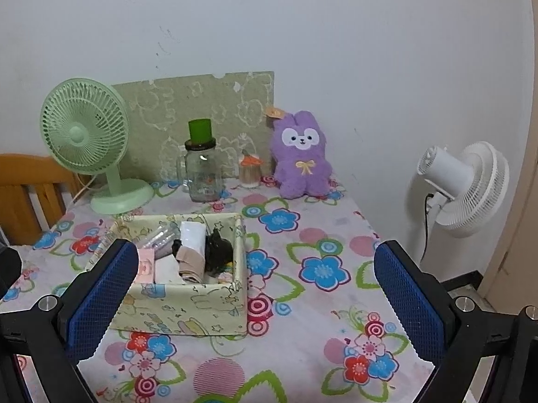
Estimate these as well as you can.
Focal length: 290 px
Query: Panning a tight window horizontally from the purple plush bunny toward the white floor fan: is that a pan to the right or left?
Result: right
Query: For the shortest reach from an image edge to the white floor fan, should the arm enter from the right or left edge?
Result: right
